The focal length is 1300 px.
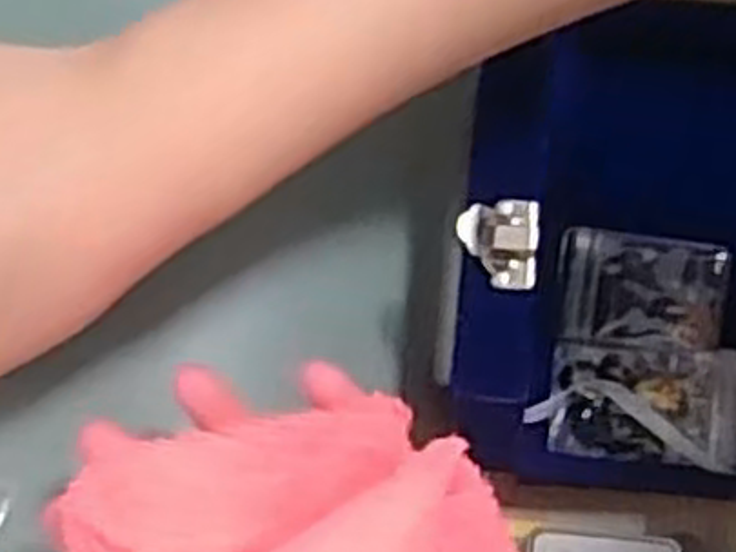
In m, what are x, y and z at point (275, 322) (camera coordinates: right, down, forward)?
(-0.027, 0.014, 0.380)

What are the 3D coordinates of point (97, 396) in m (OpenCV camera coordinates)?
(-0.073, 0.033, 0.358)

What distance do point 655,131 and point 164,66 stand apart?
11.83 inches

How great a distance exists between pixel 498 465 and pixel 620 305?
87 mm

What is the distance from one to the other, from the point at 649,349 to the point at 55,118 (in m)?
0.30

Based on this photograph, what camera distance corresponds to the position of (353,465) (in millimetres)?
299

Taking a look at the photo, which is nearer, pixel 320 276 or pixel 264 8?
pixel 264 8

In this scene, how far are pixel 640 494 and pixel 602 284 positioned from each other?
0.294 ft

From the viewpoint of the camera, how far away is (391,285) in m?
0.40

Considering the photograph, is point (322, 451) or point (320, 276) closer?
point (322, 451)

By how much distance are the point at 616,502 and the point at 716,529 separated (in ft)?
0.14

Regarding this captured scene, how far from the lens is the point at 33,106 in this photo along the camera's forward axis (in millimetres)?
298

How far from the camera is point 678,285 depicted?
53.6 cm

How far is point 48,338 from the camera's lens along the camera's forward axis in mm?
314

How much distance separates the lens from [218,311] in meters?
0.37

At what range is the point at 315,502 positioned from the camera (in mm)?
294

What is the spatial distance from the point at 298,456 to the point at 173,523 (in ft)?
0.11

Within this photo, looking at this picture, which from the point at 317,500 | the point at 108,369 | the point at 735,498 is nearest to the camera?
the point at 317,500

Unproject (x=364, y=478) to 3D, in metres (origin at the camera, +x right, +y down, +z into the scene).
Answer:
(-0.001, 0.047, 0.297)

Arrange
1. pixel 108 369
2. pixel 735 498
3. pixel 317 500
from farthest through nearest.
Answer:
pixel 735 498
pixel 108 369
pixel 317 500

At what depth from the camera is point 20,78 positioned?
0.30 metres

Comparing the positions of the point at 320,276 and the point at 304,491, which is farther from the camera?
the point at 320,276

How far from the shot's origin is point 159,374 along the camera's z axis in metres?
0.36
